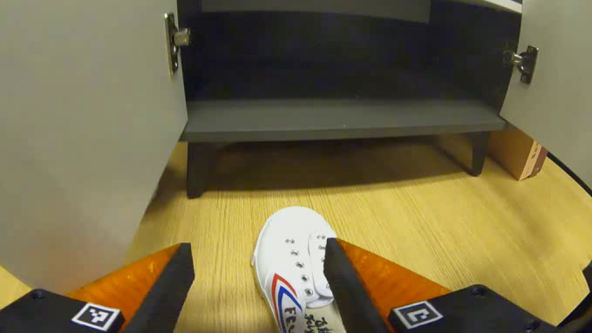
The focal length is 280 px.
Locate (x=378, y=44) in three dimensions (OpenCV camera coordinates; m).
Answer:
(0.186, -0.285, 0.523)

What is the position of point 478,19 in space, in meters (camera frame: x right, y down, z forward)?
(0.346, -0.272, 0.358)

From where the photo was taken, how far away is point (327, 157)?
1.466 feet

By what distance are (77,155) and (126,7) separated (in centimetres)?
10.9

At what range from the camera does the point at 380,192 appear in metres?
0.39

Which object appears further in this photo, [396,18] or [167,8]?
[396,18]

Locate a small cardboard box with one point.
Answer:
(519, 152)

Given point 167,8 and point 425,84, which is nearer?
point 167,8

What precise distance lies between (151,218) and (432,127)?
374 mm

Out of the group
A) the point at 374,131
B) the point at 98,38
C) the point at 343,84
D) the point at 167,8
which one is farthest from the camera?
the point at 343,84

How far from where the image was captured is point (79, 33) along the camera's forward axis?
85 mm

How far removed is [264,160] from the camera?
0.43 meters

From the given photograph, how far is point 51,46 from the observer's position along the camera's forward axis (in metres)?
0.07

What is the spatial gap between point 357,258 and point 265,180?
0.903 ft

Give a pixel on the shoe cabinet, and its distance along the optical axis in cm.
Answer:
(345, 118), 32.8 cm

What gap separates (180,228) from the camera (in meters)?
0.30

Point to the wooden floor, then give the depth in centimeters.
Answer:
(467,214), 35.2 centimeters

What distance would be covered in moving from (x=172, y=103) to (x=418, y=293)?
25.7 cm

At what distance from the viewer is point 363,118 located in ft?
1.08

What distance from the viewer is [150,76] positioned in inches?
7.13
